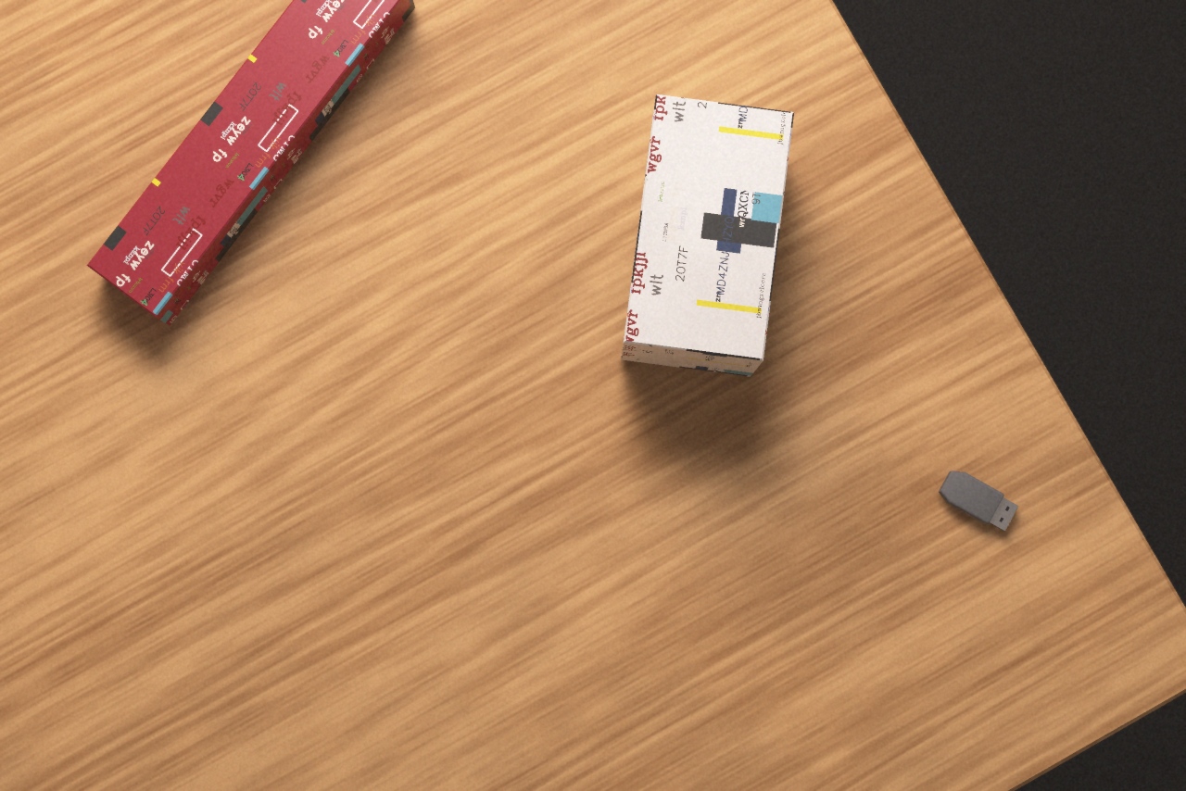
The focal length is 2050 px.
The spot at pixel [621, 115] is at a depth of 1018 millimeters.
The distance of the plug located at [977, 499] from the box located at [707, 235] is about 191 millimeters.
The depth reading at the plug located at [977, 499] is 993 millimeters.
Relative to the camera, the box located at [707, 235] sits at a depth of 936 millimeters.
